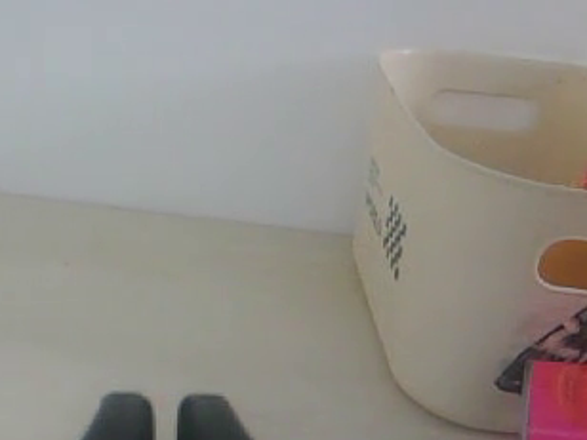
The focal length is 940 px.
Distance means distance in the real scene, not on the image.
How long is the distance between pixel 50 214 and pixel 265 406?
0.242m

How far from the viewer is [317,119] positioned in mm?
623

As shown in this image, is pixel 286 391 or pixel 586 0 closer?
pixel 286 391

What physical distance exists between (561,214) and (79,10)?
336 mm

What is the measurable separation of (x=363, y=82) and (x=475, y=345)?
0.241 meters

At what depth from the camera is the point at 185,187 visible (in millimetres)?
643

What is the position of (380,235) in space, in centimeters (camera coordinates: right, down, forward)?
(4.7, 0.8, 52.0)

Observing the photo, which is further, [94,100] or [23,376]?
[94,100]

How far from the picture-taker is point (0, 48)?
1.933 feet

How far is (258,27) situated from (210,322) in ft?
0.628

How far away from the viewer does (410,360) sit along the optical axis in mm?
459

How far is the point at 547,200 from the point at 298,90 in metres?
0.265

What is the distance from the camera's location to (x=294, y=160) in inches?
25.05

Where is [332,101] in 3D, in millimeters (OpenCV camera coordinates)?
(25, -76, 618)

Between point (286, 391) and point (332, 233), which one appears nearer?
point (286, 391)

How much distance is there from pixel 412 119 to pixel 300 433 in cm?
15.6

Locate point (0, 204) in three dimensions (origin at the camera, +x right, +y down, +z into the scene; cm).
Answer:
(-19.9, -1.1, 62.2)

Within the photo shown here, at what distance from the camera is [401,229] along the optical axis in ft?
1.511

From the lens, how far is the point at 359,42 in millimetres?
600

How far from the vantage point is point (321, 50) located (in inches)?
23.63

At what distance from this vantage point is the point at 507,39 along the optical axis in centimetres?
60.5
